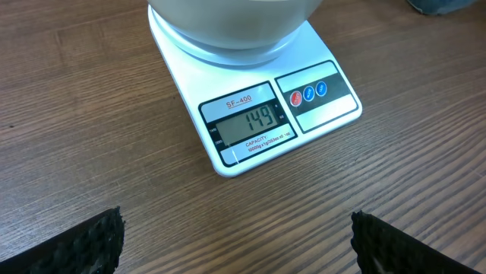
<question>To grasp the display, what opening width is needed?
A: 1.9 cm
B: 0.9 cm</question>
<answer>A</answer>
<question>Depth to the display, please.
A: 20.1 cm
B: 6.3 cm
C: 11.2 cm
D: 36.0 cm</question>
<answer>A</answer>
